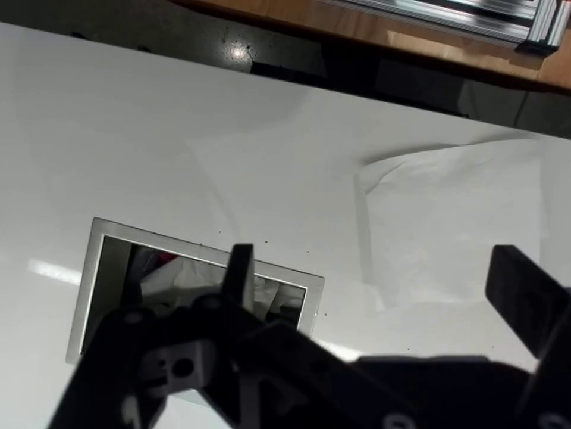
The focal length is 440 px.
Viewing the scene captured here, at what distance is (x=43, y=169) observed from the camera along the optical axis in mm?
542

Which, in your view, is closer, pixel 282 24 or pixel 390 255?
pixel 390 255

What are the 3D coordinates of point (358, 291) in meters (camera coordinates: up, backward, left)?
(-0.086, -0.491, -0.083)

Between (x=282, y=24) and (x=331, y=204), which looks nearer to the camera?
(x=331, y=204)

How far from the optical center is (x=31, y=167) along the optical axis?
1.786ft

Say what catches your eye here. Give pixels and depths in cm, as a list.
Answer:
- white countertop (113,155): 52.6 cm
- folded paper towel (455,221): 46.9 cm

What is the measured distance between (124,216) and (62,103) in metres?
0.16

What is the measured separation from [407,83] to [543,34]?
0.68 metres

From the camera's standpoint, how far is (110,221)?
531mm

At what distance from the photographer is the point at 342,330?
1.631 feet

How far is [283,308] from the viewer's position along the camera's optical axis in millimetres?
511

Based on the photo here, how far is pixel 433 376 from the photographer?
91 millimetres

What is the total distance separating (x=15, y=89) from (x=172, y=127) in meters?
0.21

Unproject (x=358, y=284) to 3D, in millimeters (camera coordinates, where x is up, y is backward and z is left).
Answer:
(-79, -491, -82)

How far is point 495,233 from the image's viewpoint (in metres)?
0.46

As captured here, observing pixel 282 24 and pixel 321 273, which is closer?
pixel 321 273

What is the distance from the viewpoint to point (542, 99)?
3.521 ft

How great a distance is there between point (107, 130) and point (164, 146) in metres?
0.07
